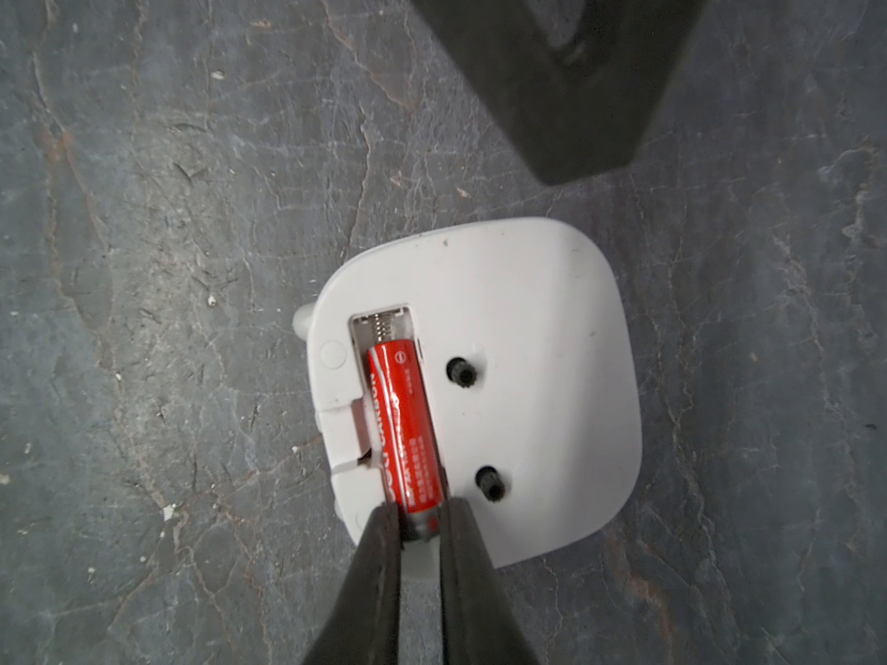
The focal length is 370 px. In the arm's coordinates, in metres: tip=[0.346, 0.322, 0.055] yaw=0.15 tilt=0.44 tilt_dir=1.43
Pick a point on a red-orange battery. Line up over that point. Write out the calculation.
Red-orange battery: pixel (402, 417)
Going straight down, the gripper lands at: (420, 532)
Gap right in the image ≈ -0.004 m
Gap up in the image ≈ 0.027 m
Image right, in the arm's axes = (cos(yaw), sin(yaw)) = (cos(0.15), sin(0.15)) = (0.989, 0.149)
Image up, in the arm's axes = (-sin(yaw), cos(yaw)) = (-0.149, 0.989)
Move = gap right × image right + gap up × image up = -0.004 × (0.989, 0.149) + 0.027 × (-0.149, 0.989) = (-0.008, 0.026) m
Target = tip + move = (0.346, 0.322) + (-0.008, 0.026) = (0.338, 0.348) m
Distance to move = √((-0.008)² + 0.026²) = 0.027 m
Lined up to begin with (within 0.02 m)? 0.027 ≥ 0.02, so no
